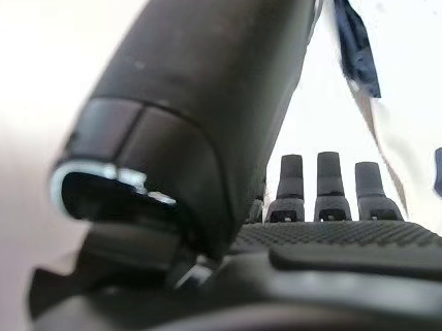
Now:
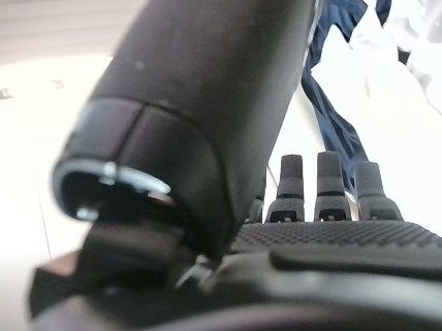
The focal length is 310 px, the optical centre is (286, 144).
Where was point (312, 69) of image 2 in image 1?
out of view
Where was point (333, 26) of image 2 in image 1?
out of view
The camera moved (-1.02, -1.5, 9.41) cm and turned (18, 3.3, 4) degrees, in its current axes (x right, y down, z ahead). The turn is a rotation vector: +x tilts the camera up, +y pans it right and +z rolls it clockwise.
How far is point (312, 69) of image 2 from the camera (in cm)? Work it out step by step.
Match in image 1: out of view, so can't triangulate
Estimated depth ≈ 51.1 cm
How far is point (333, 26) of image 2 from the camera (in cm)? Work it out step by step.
Match in image 1: out of view, so can't triangulate
Estimated depth ≈ 45.8 cm
